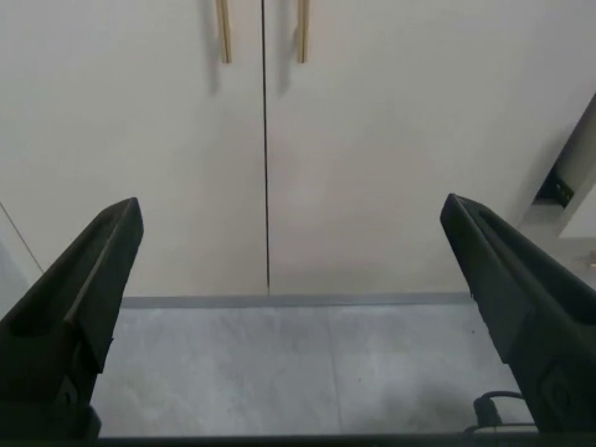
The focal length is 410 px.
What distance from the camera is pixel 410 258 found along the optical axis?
2.312 feet

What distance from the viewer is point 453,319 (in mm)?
852

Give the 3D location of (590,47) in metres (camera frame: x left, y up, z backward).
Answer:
(-0.319, 0.193, -0.470)

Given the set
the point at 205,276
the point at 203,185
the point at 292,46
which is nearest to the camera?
the point at 292,46

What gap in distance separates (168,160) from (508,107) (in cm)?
43.4

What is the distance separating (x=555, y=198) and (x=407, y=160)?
0.244m

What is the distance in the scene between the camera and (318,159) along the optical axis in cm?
54.7

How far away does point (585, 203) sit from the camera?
1.779ft

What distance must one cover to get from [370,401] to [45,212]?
2.066 feet

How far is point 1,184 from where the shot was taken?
0.535 m

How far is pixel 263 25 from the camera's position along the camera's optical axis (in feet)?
1.386

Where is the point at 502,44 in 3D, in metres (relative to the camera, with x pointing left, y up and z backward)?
(-0.220, 0.195, -0.457)

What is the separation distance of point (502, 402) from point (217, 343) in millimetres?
531

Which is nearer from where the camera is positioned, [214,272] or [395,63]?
[395,63]

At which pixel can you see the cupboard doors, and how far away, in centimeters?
(266,148), 52.8 centimeters

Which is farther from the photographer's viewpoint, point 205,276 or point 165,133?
point 205,276

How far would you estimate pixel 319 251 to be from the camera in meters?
0.676

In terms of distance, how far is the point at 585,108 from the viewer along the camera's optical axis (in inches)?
20.68
